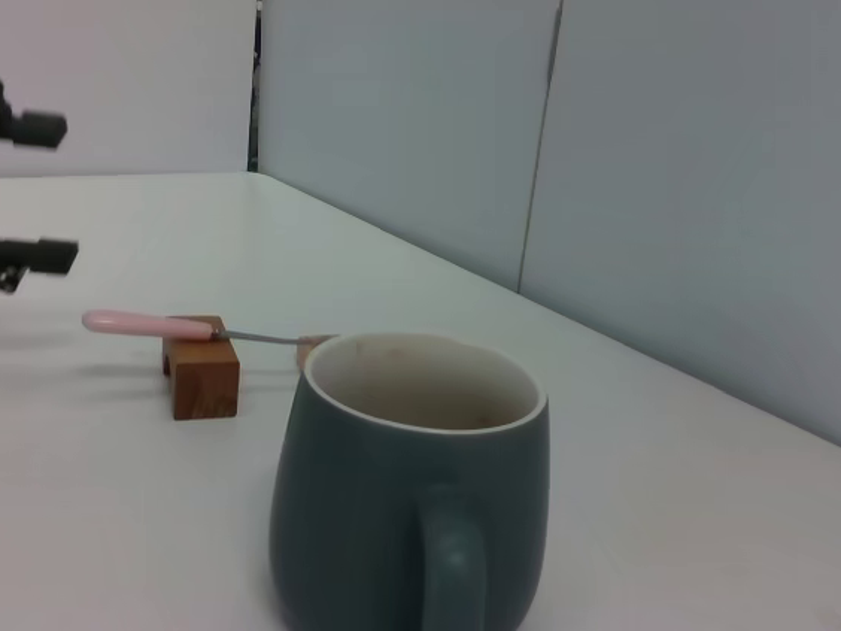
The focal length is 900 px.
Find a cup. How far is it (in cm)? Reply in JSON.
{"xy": [412, 488], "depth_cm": 25.1}
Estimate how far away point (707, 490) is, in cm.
41.9
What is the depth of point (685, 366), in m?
0.561
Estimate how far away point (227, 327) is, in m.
0.540
